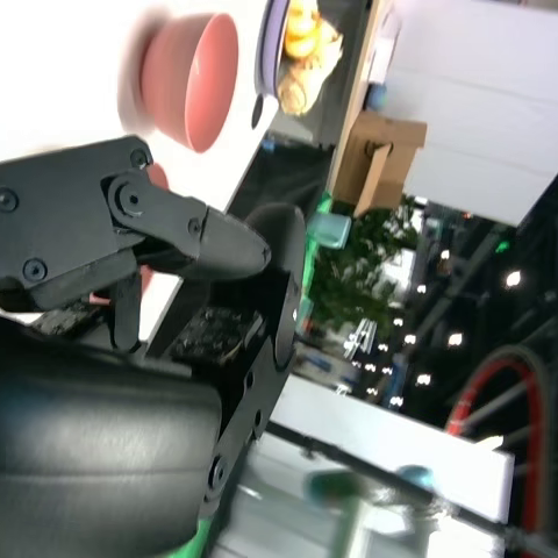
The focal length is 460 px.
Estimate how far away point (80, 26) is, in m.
0.290
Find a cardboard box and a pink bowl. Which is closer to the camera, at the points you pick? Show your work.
Cardboard box: at (383, 145), depth ≈ 175.2 cm
Pink bowl: at (188, 70), depth ≈ 33.6 cm
Compare the depths: 33.6 < 175.2
Closer: pink bowl
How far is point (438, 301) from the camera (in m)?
4.965
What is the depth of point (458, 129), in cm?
191.2
